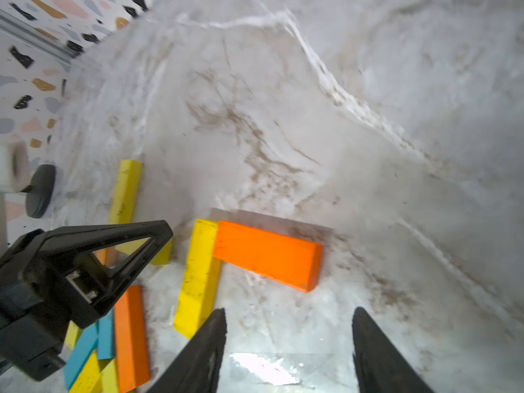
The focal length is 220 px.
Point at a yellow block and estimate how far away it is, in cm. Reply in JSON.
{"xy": [196, 302], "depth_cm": 18.1}
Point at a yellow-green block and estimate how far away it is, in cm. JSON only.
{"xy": [126, 189], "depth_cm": 27.9}
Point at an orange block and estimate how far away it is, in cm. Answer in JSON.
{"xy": [133, 361], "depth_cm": 21.2}
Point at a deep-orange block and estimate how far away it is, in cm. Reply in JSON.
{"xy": [285, 258], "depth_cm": 14.7}
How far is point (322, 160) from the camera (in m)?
0.163
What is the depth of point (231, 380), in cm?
16.8
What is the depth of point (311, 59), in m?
0.184
